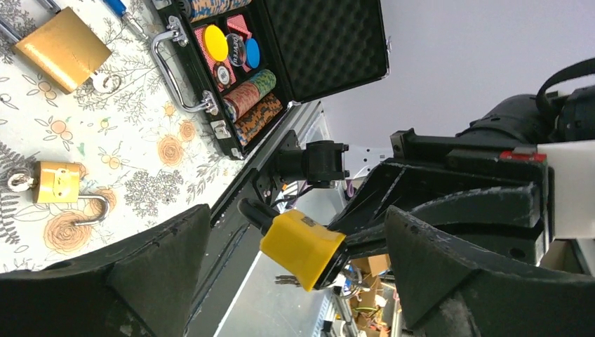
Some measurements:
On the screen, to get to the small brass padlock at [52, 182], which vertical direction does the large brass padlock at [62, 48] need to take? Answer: Down
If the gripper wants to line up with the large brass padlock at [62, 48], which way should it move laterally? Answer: Left
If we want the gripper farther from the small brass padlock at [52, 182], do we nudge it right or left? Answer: Right
